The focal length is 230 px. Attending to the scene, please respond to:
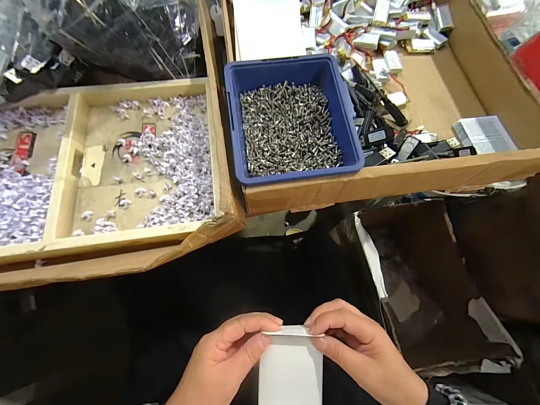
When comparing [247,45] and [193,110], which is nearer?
[193,110]

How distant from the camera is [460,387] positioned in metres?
0.61

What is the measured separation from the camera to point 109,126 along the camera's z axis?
277mm

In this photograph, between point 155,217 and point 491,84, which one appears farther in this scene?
point 491,84

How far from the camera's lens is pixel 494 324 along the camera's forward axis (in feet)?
1.87

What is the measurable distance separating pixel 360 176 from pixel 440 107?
0.20m

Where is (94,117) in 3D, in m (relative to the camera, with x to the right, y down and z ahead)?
(-0.216, -0.104, 0.280)

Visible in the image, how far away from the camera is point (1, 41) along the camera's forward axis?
0.757 ft

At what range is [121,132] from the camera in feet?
0.90

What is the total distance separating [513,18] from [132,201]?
0.57m

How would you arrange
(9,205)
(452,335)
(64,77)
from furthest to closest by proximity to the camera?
1. (452,335)
2. (64,77)
3. (9,205)

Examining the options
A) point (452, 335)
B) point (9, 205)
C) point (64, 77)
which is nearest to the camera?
point (9, 205)

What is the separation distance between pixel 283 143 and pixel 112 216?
0.651 feet

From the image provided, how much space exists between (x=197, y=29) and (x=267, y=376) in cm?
40.6

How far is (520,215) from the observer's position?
525mm

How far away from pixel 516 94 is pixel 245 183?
34.4cm

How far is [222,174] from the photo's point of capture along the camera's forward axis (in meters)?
0.21

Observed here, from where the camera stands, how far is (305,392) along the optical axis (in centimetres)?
25.2

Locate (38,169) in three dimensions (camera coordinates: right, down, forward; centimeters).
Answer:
(-25.5, -3.6, 25.0)

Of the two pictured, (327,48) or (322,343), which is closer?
(322,343)

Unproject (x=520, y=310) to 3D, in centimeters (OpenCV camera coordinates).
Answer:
(59.7, 25.6, 54.0)

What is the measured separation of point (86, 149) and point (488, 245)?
0.89 meters

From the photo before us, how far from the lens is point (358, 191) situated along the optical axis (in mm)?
241
